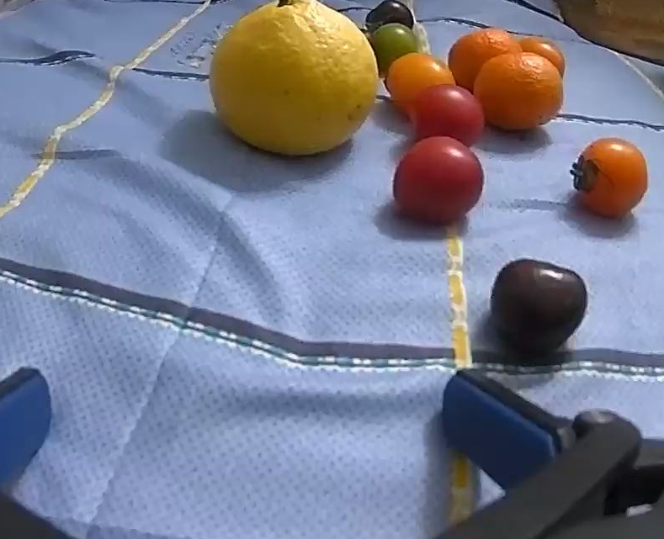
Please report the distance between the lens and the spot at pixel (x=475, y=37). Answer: About 29.4 centimeters
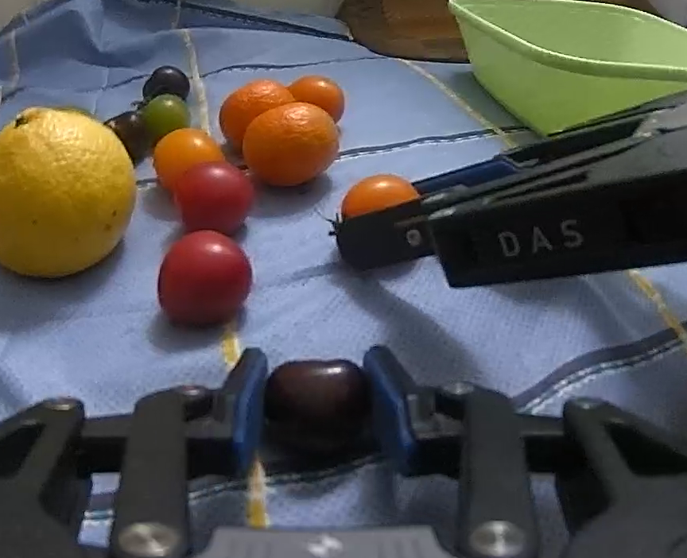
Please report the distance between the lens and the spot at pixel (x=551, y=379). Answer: About 17.5 centimeters
